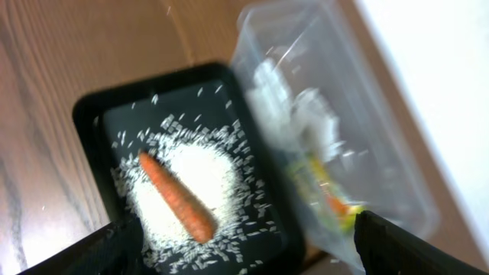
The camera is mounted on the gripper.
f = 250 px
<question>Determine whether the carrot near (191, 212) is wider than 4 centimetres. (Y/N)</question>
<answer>N</answer>
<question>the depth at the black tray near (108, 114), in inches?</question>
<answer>11.6 inches</answer>
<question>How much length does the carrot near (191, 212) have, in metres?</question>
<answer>0.121 metres</answer>
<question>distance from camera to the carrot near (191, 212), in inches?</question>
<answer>11.0 inches</answer>
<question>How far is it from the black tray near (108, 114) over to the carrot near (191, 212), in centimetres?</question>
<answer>15.4 centimetres</answer>
